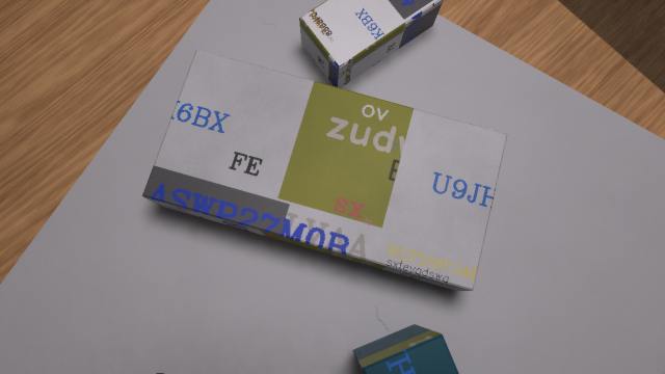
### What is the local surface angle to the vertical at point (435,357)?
90°

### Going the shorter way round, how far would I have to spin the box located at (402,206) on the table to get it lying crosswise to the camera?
16°

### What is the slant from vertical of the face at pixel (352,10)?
90°

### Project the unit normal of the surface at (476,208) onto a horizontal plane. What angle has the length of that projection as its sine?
0°

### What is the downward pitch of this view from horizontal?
78°

